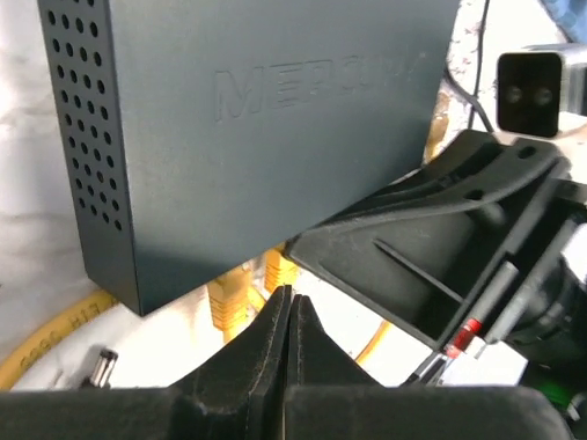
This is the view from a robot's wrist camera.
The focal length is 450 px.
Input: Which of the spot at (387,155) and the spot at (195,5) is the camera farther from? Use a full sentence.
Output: Comparing the spot at (195,5) and the spot at (387,155), the more distant object is the spot at (387,155).
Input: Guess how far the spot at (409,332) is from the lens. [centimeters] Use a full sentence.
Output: The camera is separated from the spot at (409,332) by 19.2 centimeters.
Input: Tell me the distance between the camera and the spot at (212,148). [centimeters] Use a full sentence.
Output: In camera coordinates, the spot at (212,148) has a depth of 10.6 centimeters.
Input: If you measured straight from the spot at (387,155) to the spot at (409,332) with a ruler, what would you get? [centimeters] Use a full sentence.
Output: The spot at (387,155) and the spot at (409,332) sit about 7.6 centimeters from each other.
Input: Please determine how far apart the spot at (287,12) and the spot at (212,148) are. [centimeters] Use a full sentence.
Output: The spot at (212,148) lies at a distance from the spot at (287,12) of about 3.7 centimeters.
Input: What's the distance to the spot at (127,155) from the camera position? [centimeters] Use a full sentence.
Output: The camera sees the spot at (127,155) at a depth of 9.0 centimeters.
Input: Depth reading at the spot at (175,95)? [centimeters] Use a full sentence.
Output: Seen from the camera, the spot at (175,95) lies at a depth of 9.3 centimeters.
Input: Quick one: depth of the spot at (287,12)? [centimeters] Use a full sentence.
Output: From the lens, the spot at (287,12) is about 11.0 centimeters away.
